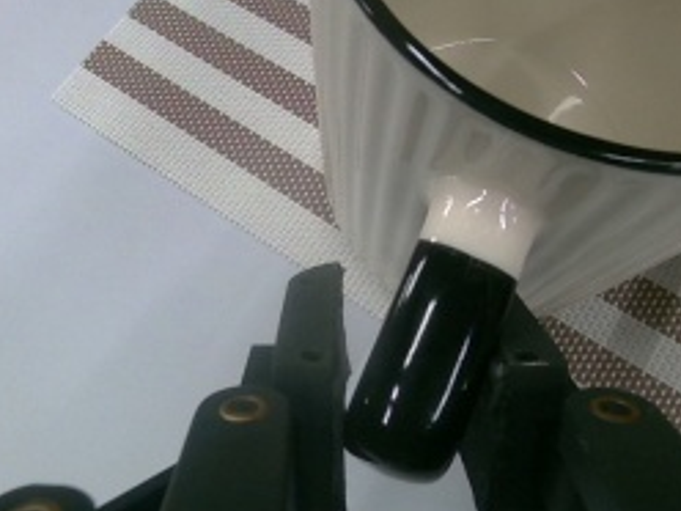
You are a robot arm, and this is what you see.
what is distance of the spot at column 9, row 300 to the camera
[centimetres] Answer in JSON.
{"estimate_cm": 16.8}
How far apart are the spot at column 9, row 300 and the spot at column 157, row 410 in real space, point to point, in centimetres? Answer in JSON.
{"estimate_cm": 5.6}
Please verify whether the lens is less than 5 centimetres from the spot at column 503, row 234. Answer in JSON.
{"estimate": false}
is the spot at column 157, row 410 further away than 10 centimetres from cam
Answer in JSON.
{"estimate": true}
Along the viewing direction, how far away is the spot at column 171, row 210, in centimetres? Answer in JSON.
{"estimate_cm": 17.4}
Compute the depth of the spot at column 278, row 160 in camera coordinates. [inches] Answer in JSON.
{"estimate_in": 7.0}
